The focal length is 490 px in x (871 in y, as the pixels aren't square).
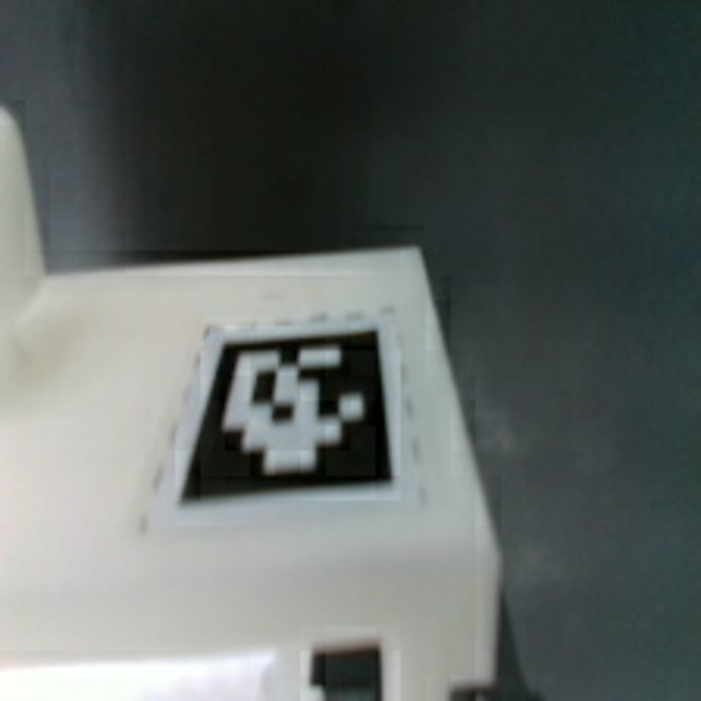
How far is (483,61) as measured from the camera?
0.403 ft

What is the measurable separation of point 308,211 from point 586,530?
102 mm

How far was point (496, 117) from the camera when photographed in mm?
126

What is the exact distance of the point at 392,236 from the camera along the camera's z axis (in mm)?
133

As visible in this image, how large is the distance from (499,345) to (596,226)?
0.100ft

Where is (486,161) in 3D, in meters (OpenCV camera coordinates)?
(0.034, -0.027, 0.128)

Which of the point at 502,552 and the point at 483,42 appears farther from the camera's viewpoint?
the point at 502,552

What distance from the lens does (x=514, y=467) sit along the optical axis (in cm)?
14.9

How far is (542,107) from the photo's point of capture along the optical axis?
12.5 centimetres

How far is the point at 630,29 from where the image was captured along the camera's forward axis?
0.121 meters

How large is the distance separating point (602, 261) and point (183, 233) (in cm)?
11.3

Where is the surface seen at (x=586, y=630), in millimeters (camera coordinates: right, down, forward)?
(76, 53, 162)

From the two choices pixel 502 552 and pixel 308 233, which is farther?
pixel 502 552

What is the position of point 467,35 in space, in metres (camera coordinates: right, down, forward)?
(0.028, -0.043, 0.122)

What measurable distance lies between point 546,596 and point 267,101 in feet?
0.396

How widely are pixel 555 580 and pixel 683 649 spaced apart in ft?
0.156

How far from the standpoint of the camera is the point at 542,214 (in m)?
0.131

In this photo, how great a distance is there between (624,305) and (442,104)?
0.060 metres

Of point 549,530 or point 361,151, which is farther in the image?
point 549,530

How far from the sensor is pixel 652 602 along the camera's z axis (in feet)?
0.523

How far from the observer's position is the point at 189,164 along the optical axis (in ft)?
0.423
